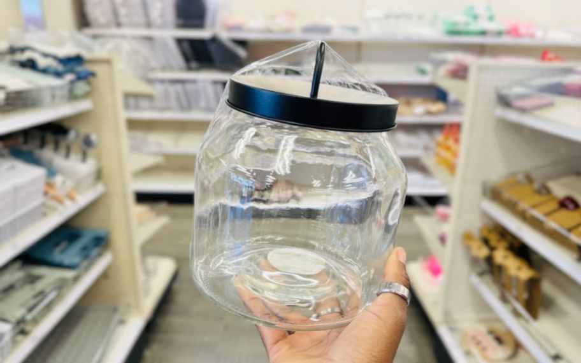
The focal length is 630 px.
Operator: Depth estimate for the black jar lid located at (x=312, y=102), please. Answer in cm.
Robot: Around 45.1 cm.
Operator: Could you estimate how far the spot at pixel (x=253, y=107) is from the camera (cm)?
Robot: Around 46.5 cm.
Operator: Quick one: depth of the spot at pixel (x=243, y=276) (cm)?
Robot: Around 54.3 cm.
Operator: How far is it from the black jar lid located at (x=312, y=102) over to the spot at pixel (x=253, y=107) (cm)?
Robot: Around 4.6 cm.
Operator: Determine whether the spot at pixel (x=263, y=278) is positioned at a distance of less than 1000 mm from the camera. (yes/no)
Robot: Yes.
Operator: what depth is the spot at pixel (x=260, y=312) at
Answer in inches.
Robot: Around 19.9 in.
